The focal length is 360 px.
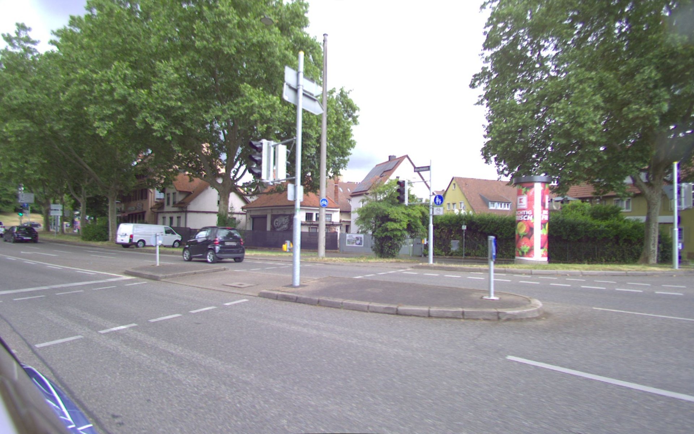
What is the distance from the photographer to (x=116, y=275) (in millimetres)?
11107

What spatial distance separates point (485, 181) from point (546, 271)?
2004 inches

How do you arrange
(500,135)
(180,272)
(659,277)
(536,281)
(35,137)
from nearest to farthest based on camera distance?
(536,281), (180,272), (659,277), (500,135), (35,137)

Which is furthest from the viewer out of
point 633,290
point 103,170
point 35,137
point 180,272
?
point 103,170

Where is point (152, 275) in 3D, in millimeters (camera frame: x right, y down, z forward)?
(-5305, 1637, 10123)

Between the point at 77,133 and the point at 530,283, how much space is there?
32.8m

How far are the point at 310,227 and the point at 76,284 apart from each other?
24.3m

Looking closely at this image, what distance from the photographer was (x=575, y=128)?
14806 millimetres

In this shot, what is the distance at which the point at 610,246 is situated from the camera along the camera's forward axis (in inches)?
1077

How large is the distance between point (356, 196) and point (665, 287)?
4282 centimetres

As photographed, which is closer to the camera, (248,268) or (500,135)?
(248,268)

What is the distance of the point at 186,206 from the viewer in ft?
122

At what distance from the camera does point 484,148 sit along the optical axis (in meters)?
26.7

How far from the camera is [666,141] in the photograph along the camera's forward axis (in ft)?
65.9

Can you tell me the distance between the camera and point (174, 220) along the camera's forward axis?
3930 cm

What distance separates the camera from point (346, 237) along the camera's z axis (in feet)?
103

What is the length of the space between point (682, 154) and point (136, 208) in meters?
51.2

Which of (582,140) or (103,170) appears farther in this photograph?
(103,170)

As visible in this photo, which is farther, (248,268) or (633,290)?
(248,268)

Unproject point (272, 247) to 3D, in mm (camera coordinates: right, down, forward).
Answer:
(-6109, 2723, 31897)

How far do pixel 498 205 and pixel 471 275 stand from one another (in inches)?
1874

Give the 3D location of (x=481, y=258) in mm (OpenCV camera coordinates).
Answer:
(11146, 3305, 28688)

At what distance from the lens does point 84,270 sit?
12.9 m
